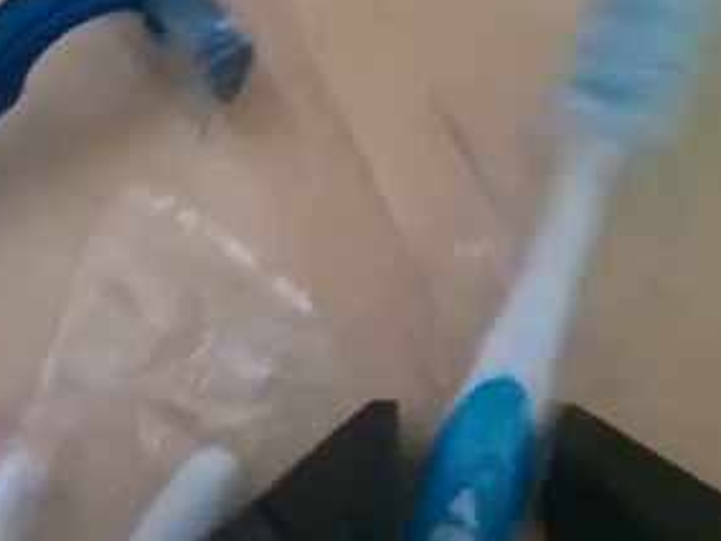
From where this photo was taken, how far away is the surface at (x=602, y=196)? about 4.2 inches
From where this photo was taken, how far away is the surface at (x=658, y=534)? about 2.7 inches
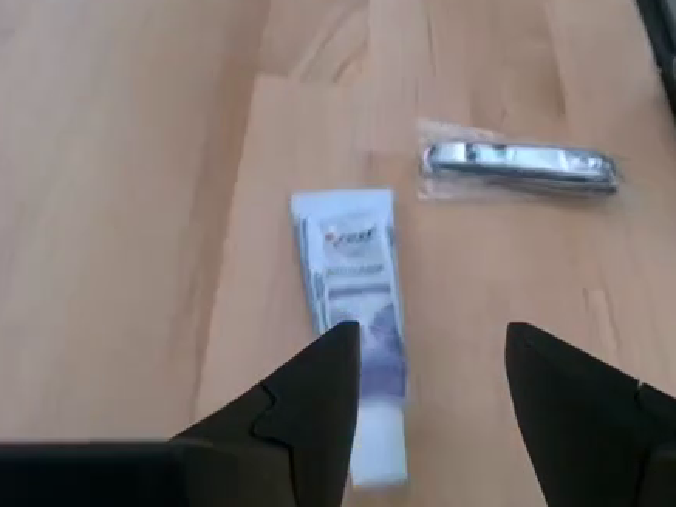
From where this photo was taken, how far away is the surface at (x=650, y=31)? about 9.9 inches
From where this photo was taken, how far away is the surface at (x=385, y=399)? about 5.4 inches
